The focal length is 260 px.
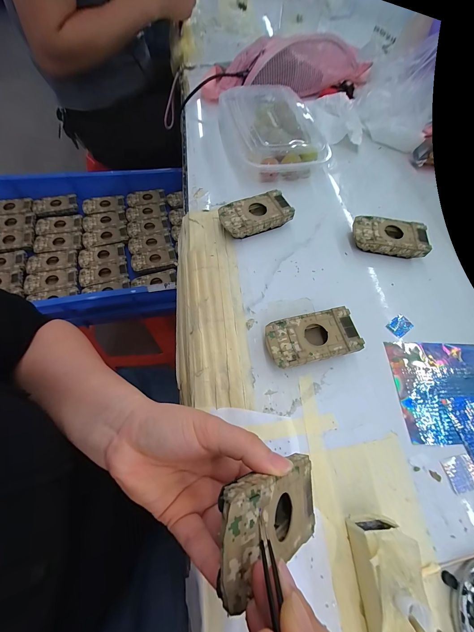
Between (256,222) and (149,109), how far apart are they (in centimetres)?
70.0

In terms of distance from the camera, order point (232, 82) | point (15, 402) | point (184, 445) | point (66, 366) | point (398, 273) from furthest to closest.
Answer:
point (232, 82)
point (398, 273)
point (66, 366)
point (15, 402)
point (184, 445)

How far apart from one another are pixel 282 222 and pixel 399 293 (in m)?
0.179

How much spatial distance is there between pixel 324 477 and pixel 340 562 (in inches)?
2.29

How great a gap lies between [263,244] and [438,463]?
305 millimetres

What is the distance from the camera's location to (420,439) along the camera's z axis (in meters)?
0.252

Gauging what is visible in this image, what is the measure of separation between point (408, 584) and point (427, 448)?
0.369ft

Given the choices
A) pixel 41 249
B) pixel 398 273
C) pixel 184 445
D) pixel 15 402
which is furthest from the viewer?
pixel 41 249

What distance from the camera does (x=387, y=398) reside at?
26.7cm

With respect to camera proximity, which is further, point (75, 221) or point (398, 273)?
point (75, 221)

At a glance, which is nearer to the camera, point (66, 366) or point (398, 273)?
point (66, 366)

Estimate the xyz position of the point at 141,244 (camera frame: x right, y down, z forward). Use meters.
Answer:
(-0.222, -0.165, 0.594)

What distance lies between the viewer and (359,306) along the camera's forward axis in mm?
313

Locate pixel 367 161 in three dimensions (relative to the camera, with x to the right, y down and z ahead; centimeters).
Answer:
(24.5, -29.0, 48.1)

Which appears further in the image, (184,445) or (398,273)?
(398,273)

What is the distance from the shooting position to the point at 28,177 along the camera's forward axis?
0.589 m

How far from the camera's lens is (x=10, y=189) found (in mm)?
594

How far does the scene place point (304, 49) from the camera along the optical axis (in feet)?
1.518

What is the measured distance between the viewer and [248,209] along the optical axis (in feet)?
1.155

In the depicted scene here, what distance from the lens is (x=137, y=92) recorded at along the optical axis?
0.688 meters

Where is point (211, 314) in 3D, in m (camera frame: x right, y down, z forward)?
(-0.029, -0.001, 0.290)

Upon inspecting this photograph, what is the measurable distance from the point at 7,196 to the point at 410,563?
2.975 feet

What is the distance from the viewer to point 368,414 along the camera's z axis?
0.850 ft
